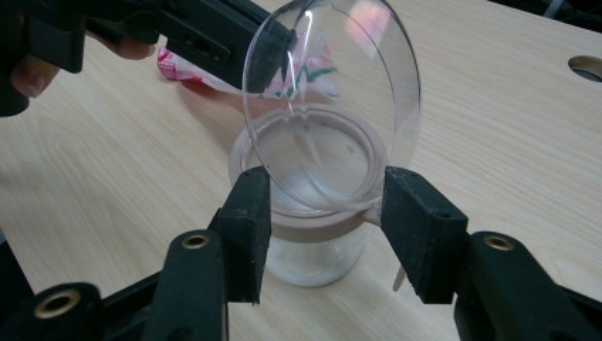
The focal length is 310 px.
- Which object, the spot at (60,186) or the spot at (124,299), has more distance to the camera?
- The spot at (60,186)
- i need the depth for the spot at (337,223)
In millimetres, please.
- 138mm
- distance camera the spot at (572,49)
In millimetres, please.
- 362mm
- How far back from the spot at (166,199) is the spot at (118,100) along the optical axis? In millimetres, please.
- 79mm
- What depth does the camera see the spot at (34,162) at? In millimetres, please.
- 281mm
- How long would a straight line from the spot at (124,299) to the spot at (337,223) be? In millimetres, please.
- 92mm
- Please estimate how far the spot at (166,199) lies from the spot at (118,100). In millimetres, please.
- 154mm
